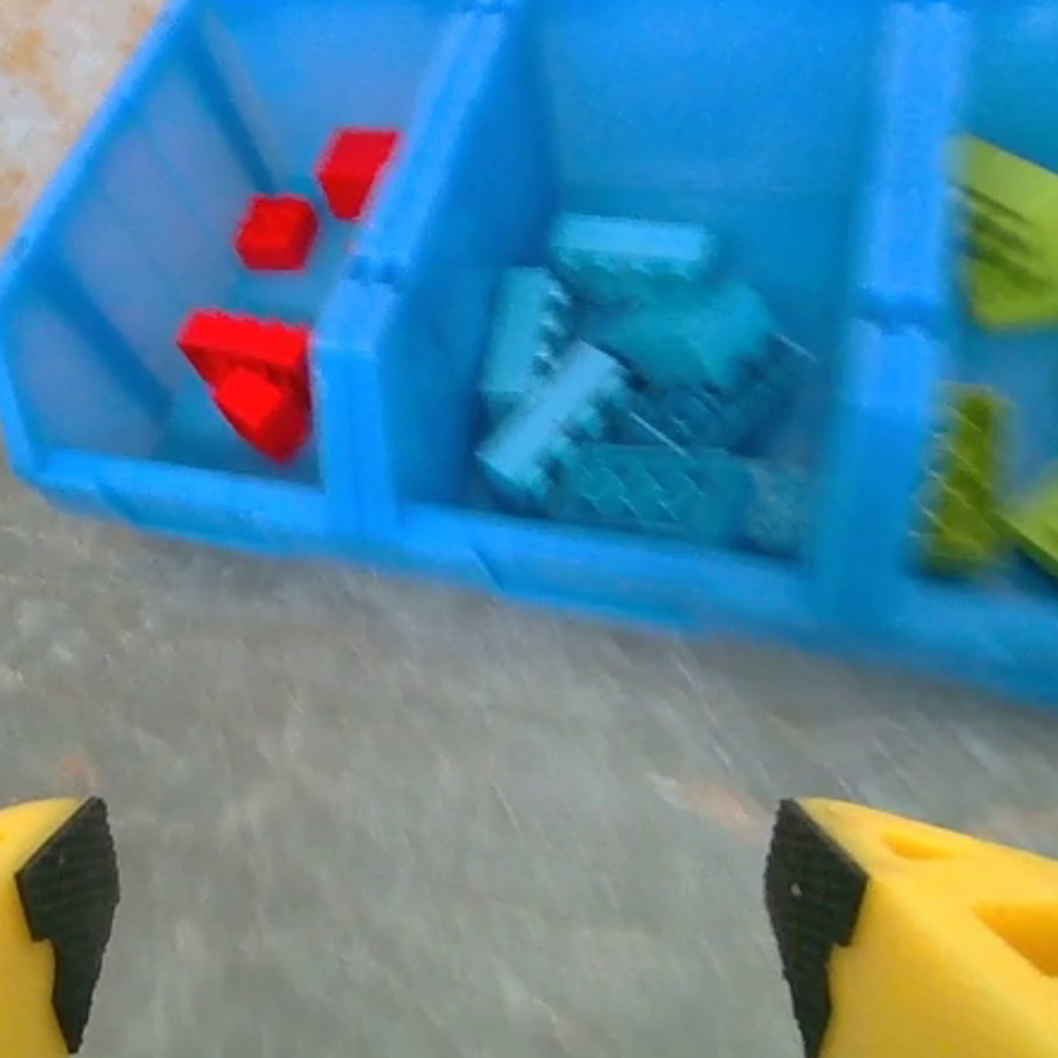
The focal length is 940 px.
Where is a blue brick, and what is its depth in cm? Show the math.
Position in the image: (614, 261)
Endpoints: (553, 260), (710, 273)
Span in pixels = √((710 − 553)² + (273 − 260)²) = 158 px
Real span ≈ 6.4 cm
Depth = focal length × real span / span in pixels = 940 × 6.4 / 158 = 38.1 cm
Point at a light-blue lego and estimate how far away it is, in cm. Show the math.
Position in the image: (579, 402)
Endpoints: (494, 497), (611, 358)
Span in pixels = √((611 − 494)² + (497 − 358)²) = 182 px
Real span ≈ 6.8 cm
Depth = focal length × real span / span in pixels = 940 × 6.8 / 182 = 35.1 cm
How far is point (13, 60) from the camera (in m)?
0.481
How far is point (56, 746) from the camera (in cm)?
36.5
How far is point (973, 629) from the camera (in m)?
0.254
